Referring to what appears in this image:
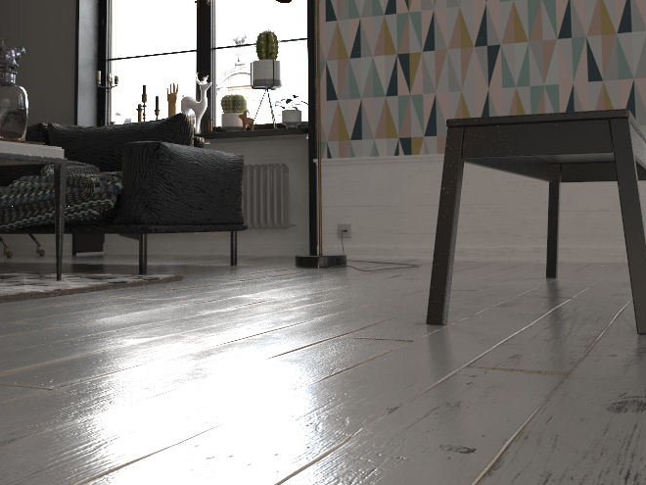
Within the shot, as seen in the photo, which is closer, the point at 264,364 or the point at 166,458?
the point at 166,458

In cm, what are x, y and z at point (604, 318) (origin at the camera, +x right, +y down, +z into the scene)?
(64, 17, 205)

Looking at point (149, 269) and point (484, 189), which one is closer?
point (149, 269)

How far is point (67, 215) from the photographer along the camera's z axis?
3.80 metres

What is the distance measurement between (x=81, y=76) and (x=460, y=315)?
14.7ft

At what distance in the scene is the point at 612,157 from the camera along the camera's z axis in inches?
120

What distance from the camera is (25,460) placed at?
2.82ft

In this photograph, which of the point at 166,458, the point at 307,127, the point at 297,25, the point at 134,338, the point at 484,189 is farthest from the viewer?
the point at 297,25

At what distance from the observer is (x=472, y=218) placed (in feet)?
16.0

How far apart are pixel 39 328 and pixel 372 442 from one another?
1.17m

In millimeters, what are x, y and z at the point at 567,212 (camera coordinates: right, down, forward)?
(1289, -165, 4662)

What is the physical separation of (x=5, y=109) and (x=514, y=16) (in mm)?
2880

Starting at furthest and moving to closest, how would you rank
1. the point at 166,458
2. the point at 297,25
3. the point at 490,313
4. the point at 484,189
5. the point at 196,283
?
1. the point at 297,25
2. the point at 484,189
3. the point at 196,283
4. the point at 490,313
5. the point at 166,458

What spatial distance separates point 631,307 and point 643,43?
2619 millimetres

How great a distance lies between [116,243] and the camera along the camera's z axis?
20.1 feet

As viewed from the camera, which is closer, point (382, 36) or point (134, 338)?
point (134, 338)

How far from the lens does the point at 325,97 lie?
5.19 metres

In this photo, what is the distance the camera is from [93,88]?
6.03 meters

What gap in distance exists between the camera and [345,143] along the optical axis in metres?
5.15

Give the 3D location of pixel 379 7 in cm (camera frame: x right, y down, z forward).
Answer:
(34, -139, 504)

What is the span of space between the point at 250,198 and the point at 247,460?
15.7ft

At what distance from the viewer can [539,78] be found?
4.70m

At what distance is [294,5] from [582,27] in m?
35.9
